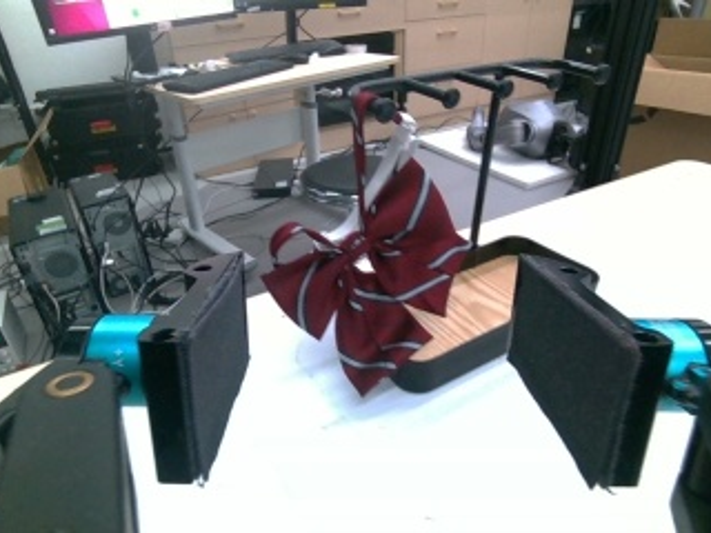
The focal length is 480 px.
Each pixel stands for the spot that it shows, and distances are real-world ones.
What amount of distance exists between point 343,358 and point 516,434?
12.0cm

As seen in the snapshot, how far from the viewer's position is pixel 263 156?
107.64 inches

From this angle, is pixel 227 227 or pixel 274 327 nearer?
pixel 274 327

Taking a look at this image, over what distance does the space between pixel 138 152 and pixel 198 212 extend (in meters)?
1.004

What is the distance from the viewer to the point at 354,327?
12.93 inches

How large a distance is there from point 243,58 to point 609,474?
1.841 meters

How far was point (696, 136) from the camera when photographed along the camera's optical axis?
1.931 metres

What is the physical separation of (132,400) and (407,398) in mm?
282

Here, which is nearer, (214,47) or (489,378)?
(489,378)

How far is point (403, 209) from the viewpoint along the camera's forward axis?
12.62 inches

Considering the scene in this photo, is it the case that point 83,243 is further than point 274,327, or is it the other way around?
point 83,243

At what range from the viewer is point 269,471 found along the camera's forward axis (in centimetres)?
28.8

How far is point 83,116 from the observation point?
7.814 feet

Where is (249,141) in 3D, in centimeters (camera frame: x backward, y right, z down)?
(-194.9, -43.2, -51.2)

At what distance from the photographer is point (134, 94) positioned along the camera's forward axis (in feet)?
7.951

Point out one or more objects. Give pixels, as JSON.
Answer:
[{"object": "bow tie", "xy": [374, 276]}]

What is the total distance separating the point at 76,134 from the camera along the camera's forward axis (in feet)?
7.889

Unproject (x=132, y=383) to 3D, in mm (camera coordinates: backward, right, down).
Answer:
(-72, -34, 18)
